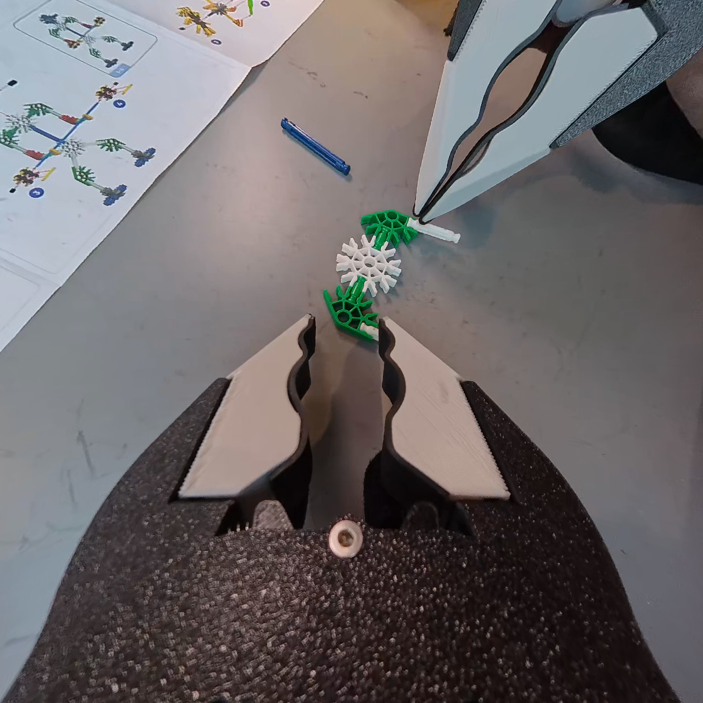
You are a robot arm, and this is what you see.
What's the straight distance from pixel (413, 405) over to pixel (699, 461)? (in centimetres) about 20.8 centimetres
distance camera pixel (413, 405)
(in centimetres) about 8.6 centimetres
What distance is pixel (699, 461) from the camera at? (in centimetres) about 17.1 centimetres
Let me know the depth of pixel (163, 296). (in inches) about 6.1 inches
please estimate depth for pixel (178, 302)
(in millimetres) about 156 millimetres
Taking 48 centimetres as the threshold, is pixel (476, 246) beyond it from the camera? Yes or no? no
